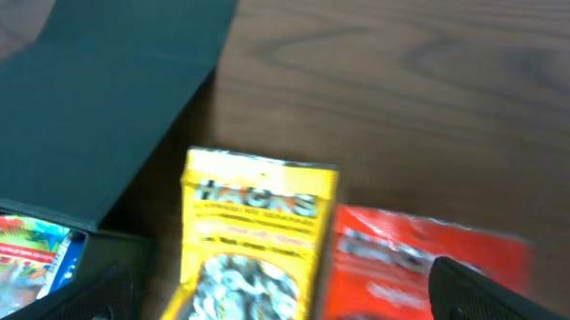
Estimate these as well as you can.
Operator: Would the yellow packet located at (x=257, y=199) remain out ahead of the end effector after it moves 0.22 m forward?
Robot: No.
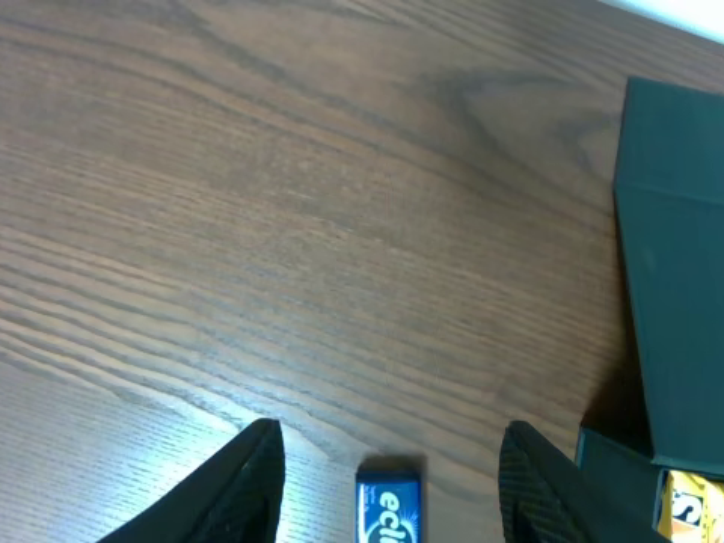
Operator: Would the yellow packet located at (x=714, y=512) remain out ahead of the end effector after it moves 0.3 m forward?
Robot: No.
